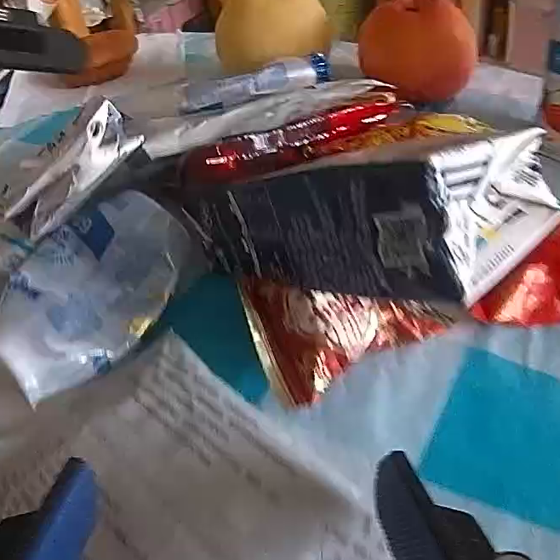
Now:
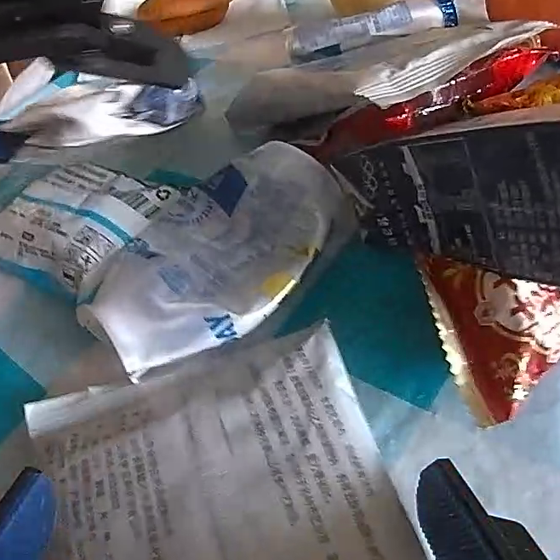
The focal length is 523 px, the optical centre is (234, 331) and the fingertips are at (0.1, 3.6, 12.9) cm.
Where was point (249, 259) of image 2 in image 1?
[118, 299]
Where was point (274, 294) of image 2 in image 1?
[138, 331]
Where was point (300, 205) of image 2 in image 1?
[159, 256]
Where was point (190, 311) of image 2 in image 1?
[74, 350]
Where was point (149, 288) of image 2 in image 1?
[39, 328]
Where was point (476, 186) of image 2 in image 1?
[276, 220]
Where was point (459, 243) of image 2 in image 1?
[272, 267]
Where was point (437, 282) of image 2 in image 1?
[255, 298]
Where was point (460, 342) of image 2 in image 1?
[269, 345]
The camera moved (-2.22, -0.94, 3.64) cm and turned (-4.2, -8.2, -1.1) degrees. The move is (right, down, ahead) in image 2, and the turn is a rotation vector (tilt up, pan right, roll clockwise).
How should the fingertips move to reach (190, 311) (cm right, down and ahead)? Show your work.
Match in image 1: (74, 350)
Lens distortion: too large to triangulate
Depth by eye ≈ 16.0 cm
Right of the camera = (x - centre x) · depth / focal length = (190 - 234) · 16.0 / 523 = -1.3 cm
Down from the camera = (y - centre y) · depth / focal length = (311 - 331) · 16.0 / 523 = -0.6 cm
Offset = (right, down, depth) - fingertips = (-1.3, -0.6, 16.0) - (0.1, 3.6, 12.9) = (-1.4, -4.2, 3.1) cm
If I closed now, would that point be between the fingertips? no
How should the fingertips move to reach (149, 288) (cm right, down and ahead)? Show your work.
Match in image 1: (39, 328)
Lens distortion: too large to triangulate
Depth by eye ≈ 16.2 cm
Right of the camera = (x - centre x) · depth / focal length = (149 - 234) · 16.2 / 523 = -2.6 cm
Down from the camera = (y - centre y) · depth / focal length = (288 - 331) · 16.2 / 523 = -1.3 cm
Offset = (right, down, depth) - fingertips = (-2.6, -1.3, 16.2) - (0.1, 3.6, 12.9) = (-2.7, -4.9, 3.3) cm
If I closed now, would that point be between the fingertips? no
